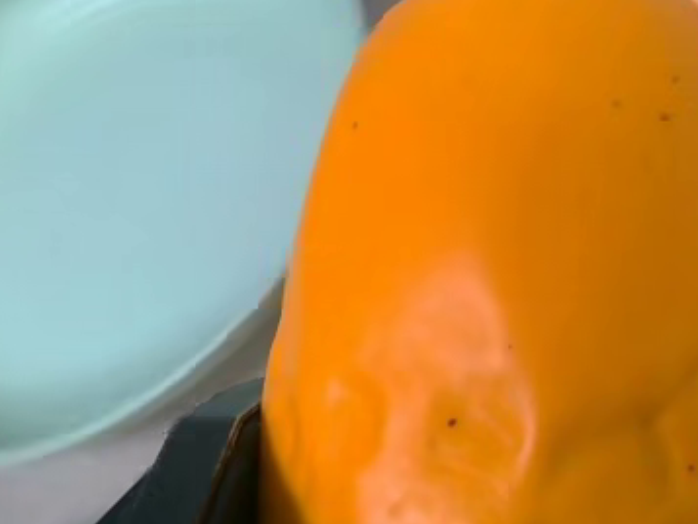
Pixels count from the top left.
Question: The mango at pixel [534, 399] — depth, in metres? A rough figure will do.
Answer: 0.06 metres

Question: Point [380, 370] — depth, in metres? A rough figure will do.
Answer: 0.06 metres

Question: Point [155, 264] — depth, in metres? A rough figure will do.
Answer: 0.24 metres

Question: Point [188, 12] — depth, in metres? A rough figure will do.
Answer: 0.28 metres

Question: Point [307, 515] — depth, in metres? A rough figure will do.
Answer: 0.07 metres

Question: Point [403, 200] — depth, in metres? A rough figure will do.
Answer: 0.07 metres

